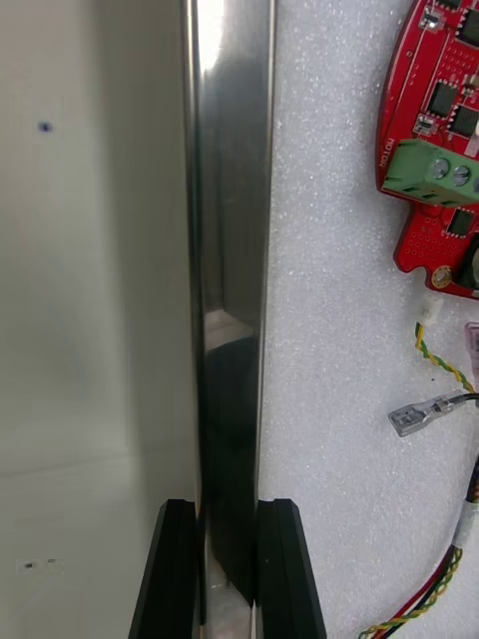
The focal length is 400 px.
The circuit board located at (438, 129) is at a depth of 10.1 cm.
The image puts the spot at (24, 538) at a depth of 11.5 cm.
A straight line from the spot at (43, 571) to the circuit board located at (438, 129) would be 17.2 cm long.
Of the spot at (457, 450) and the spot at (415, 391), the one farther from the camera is the spot at (457, 450).
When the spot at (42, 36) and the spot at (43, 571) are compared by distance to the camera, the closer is the spot at (42, 36).
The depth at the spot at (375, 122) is 9.8 cm.
